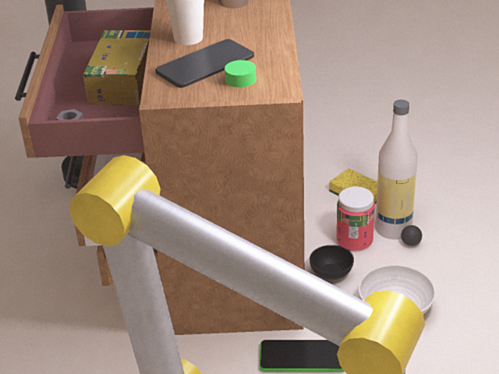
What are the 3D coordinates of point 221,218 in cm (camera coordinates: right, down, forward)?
(-4.6, 5.3, 157.3)

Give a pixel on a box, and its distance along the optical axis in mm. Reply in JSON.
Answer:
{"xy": [118, 68], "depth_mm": 1619}

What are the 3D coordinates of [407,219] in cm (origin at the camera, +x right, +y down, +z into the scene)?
(31.9, 6.5, 190.4)

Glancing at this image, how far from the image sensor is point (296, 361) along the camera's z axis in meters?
1.656

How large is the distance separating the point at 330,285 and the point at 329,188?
0.886 meters

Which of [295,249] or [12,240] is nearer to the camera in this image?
[295,249]

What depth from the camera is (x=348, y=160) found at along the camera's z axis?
2.164 metres

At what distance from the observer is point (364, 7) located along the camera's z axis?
110.42 inches

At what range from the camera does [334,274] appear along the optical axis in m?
1.797

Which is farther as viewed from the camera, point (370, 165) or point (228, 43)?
point (370, 165)

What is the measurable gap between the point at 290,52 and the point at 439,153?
0.716 meters

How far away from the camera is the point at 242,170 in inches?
59.69

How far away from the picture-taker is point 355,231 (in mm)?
1867

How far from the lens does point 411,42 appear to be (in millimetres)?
2614

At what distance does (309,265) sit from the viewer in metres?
1.873

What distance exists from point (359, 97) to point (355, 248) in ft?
2.007

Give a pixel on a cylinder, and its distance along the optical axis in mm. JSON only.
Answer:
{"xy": [240, 73], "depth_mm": 1480}

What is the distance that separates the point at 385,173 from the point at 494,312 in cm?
33.5

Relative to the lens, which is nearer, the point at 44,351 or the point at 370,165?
the point at 44,351
